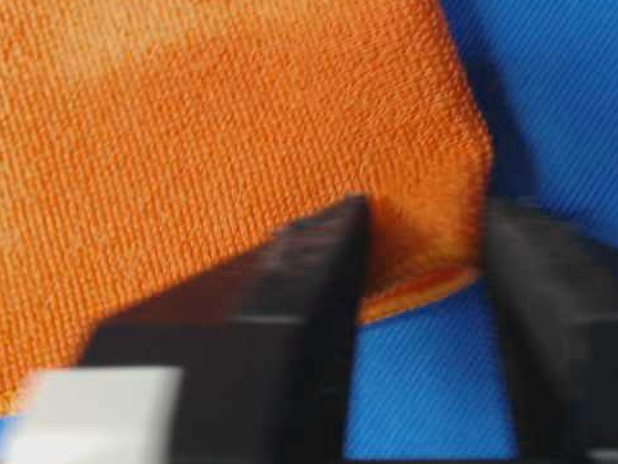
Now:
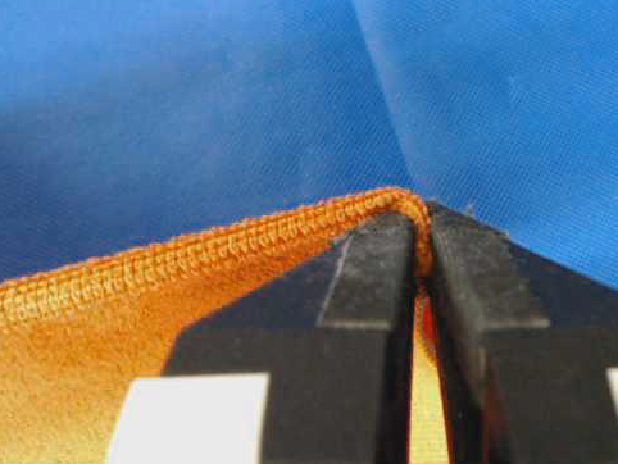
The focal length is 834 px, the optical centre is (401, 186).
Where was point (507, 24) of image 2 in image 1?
out of view
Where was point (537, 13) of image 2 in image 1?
out of view
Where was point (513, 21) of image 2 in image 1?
out of view
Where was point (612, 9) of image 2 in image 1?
out of view
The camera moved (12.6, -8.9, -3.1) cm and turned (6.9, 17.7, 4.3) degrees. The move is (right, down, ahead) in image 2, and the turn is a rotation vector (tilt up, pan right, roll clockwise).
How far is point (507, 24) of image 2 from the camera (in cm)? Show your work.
Same point in image 1: out of view, so can't triangulate
Depth ~ 26.7 cm
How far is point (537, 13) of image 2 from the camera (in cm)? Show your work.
Same point in image 1: out of view, so can't triangulate
Depth ~ 27.0 cm
